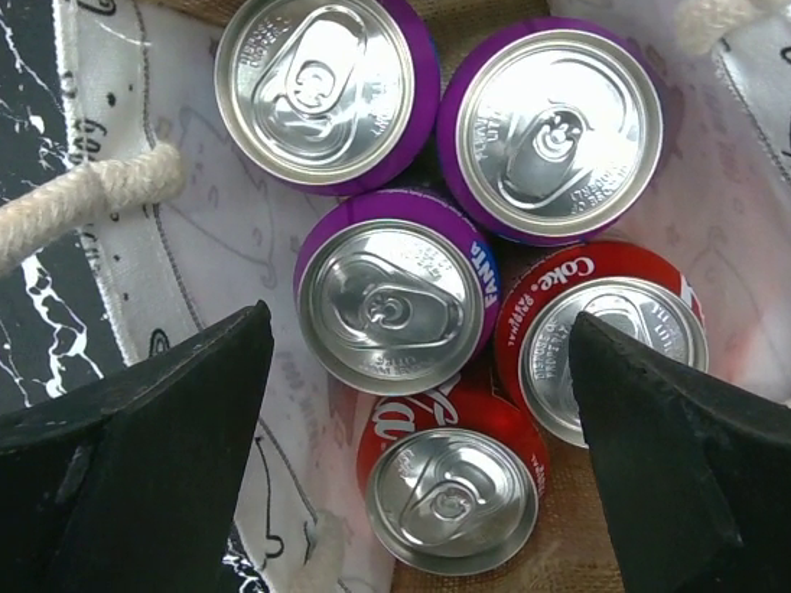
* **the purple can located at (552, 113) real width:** 5.8 cm
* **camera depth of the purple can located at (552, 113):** 14.6 cm
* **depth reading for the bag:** 14.8 cm
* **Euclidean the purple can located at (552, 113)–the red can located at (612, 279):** 4.9 cm
